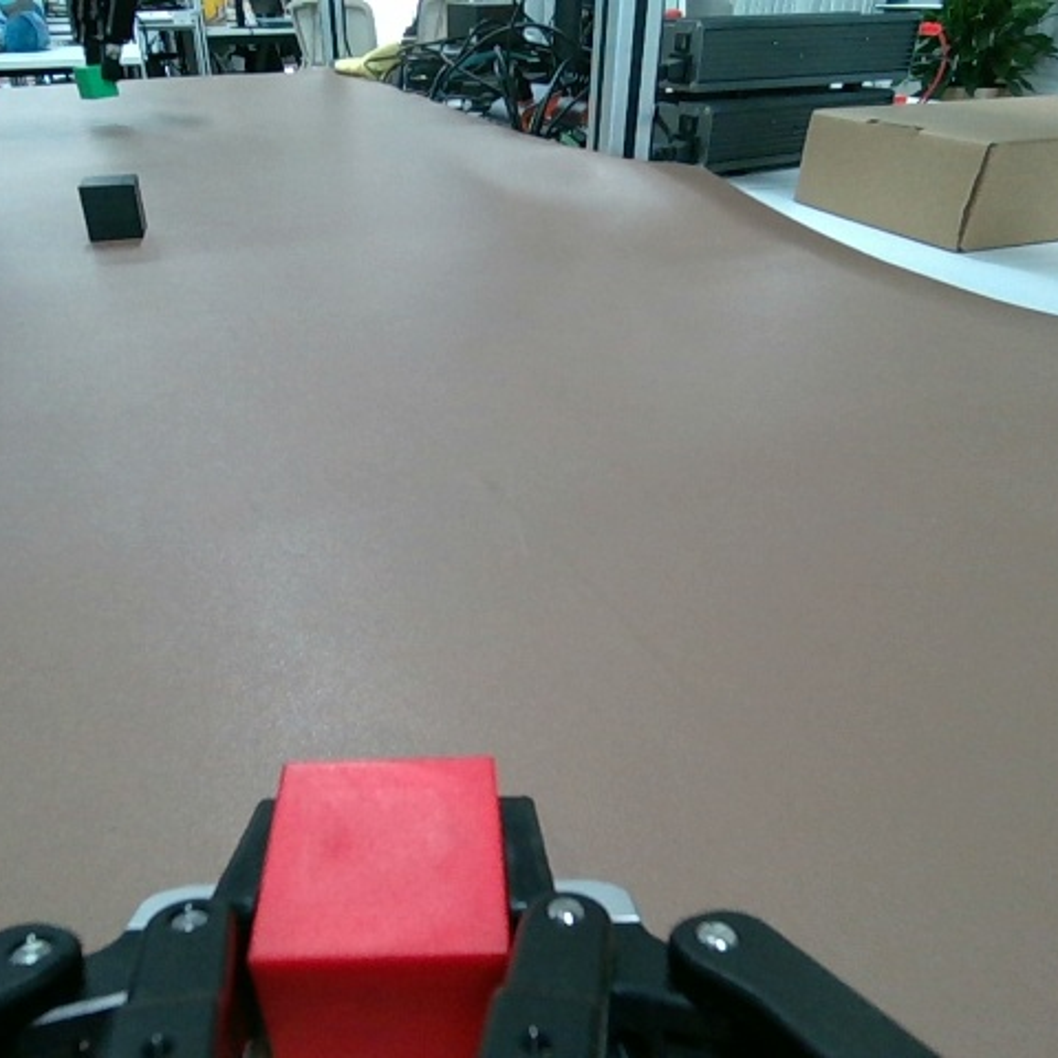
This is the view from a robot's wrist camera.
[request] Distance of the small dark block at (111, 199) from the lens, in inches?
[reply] 21.8 in
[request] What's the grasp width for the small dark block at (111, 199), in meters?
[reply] 0.038 m
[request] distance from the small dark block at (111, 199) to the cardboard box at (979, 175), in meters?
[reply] 0.553 m
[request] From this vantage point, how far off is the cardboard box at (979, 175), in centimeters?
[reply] 52.7 cm
